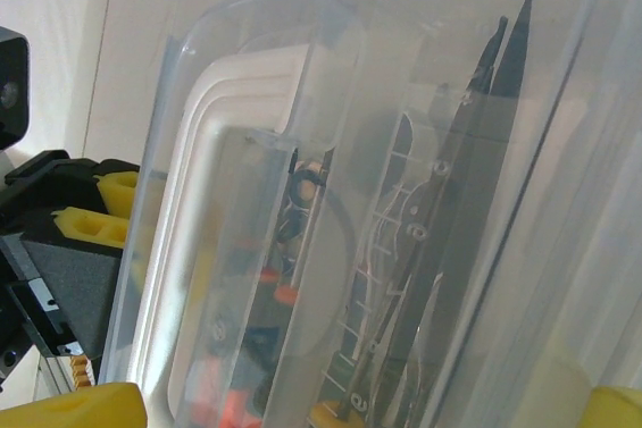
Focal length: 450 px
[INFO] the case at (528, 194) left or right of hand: right
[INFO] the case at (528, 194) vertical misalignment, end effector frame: up: 2.6 centimeters
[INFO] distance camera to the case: 13.4 centimeters
